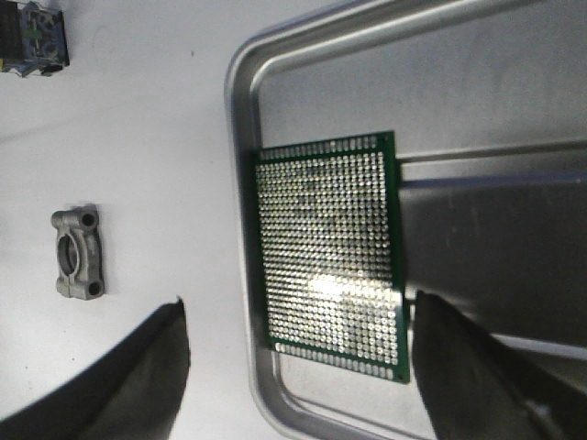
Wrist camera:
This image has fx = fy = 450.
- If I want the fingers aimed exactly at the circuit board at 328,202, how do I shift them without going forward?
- 1 centimeter to the right, then 2 centimeters up
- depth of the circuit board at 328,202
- 15 centimeters
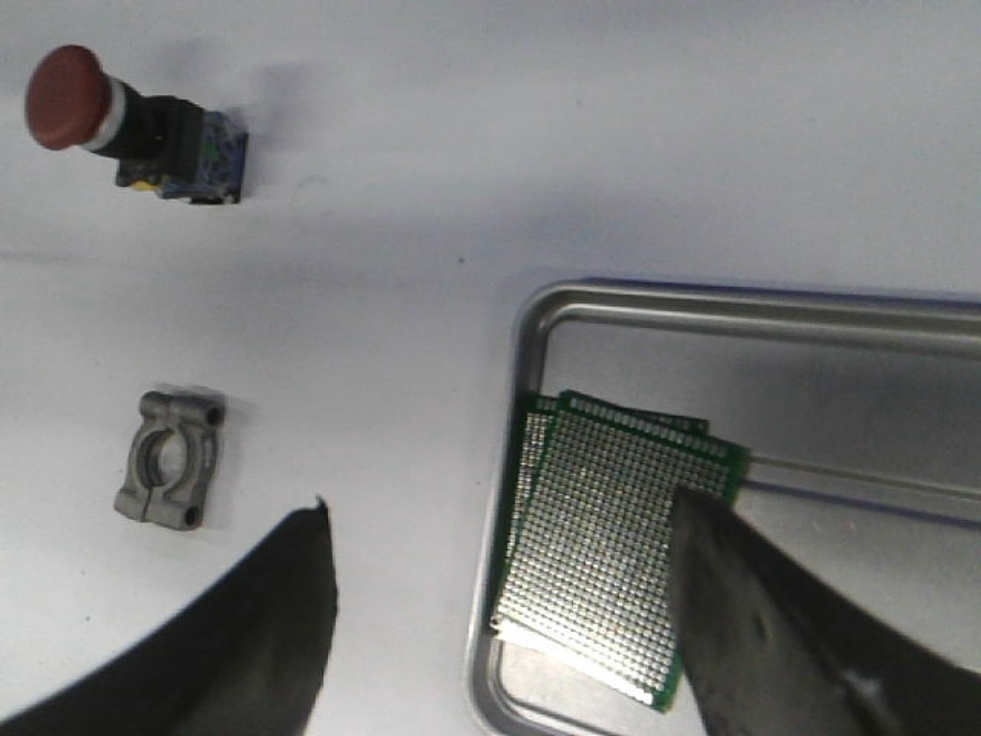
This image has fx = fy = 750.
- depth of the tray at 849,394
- 21 centimeters
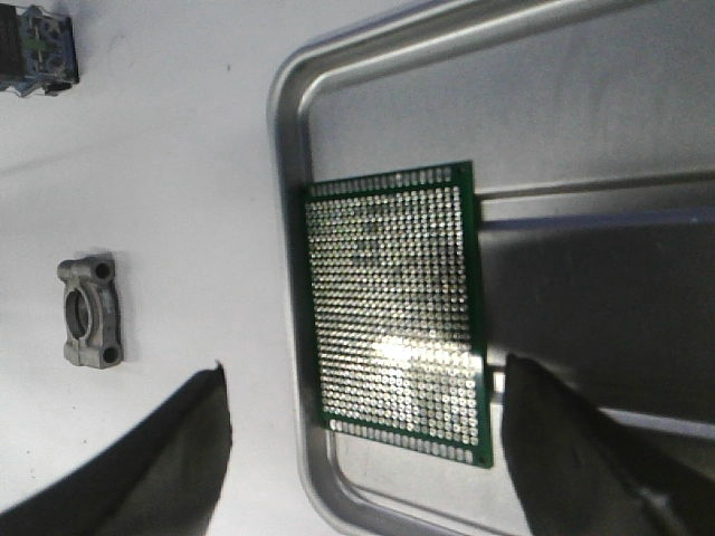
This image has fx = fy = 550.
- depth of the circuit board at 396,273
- 15 centimeters
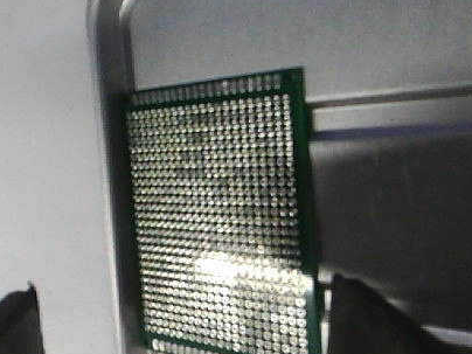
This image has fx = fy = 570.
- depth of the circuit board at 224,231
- 15 centimeters
